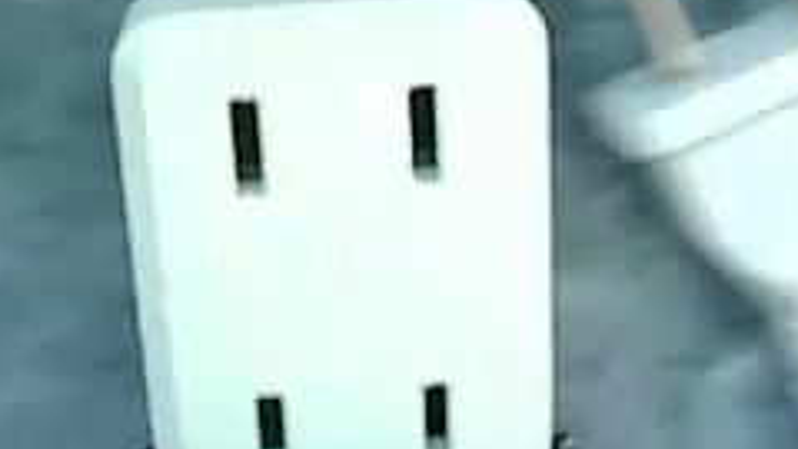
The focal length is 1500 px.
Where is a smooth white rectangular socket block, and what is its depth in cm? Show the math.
Pixel: (337, 281)
Edge pixels: (141, 331), (548, 303)
Span in pixels = √((548 − 141)² + (331 − 303)²) = 408 px
Physical span ≈ 3.2 cm
Depth = focal length × physical span ÷ span in pixels = 1500 × 3.2 ÷ 408 = 11.8 cm
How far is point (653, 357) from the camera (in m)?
0.140
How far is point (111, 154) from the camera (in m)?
0.137
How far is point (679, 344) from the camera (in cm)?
13.9
